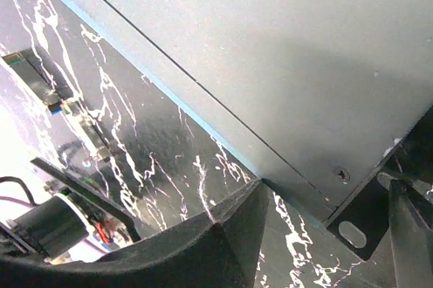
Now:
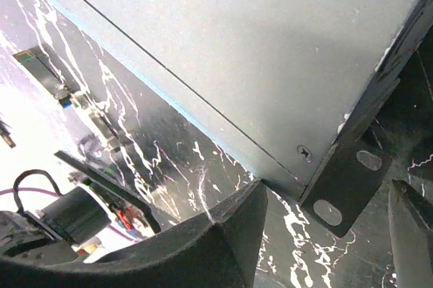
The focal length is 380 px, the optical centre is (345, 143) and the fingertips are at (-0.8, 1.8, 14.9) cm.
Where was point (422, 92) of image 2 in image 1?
out of view
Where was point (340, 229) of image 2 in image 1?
[364, 251]
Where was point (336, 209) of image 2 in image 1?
[360, 231]
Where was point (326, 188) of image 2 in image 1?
[354, 211]
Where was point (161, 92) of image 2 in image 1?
[183, 103]
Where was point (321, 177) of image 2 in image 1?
[354, 200]
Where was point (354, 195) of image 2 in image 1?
[381, 220]
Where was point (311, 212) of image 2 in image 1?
[336, 233]
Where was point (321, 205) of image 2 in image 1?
[346, 227]
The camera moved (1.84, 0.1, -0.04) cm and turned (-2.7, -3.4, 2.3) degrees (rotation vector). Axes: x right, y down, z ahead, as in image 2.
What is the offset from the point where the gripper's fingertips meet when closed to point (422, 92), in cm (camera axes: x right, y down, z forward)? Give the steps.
In image 1: out of view, so can't triangulate
Depth ≈ 13.4 cm
Right of the camera = (x − centre x) × depth / focal length = (422 − 345) × 13.4 / 380 = 2.7 cm
Down from the camera = (y − centre y) × depth / focal length = (92 − 143) × 13.4 / 380 = -1.8 cm
From the fingertips = (right, down, depth) − fingertips = (2.7, -1.8, 13.4) − (-0.8, 1.8, 14.9) = (3.5, -3.6, -1.5) cm
Between the fingers? no
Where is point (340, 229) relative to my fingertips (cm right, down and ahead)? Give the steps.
In image 1: (364, 251)
Lens distortion: small
With the camera's turn undone = (364, 251) rotated by (2.7, 3.4, -2.3) degrees = (390, 231)
Shift in x = 390 − 340 = 50 px
Pixels from centre = 390 − 345 = 45 px
Depth = (focal length × move right − pixels from centre × move ahead) / shift = (380 × 1.84 − 45 × (-0.04)) / 50 = (699.2 − (-1.8)) / 50 = 701 / 50 = 14.0 cm
Right of the camera = (x − centre x) × depth / focal length = (340 − 345) × 14.0 / 380 = -0.2 cm
Down from the camera = (y − centre y) × depth / focal length = (229 − 143) × 14.0 / 380 = 3.2 cm
From the fingertips = (right, down, depth) − fingertips = (-0.2, 3.2, 14.0) − (-0.8, 1.8, 14.9) = (0.6, 1.4, -0.9) cm
Between the fingers? yes
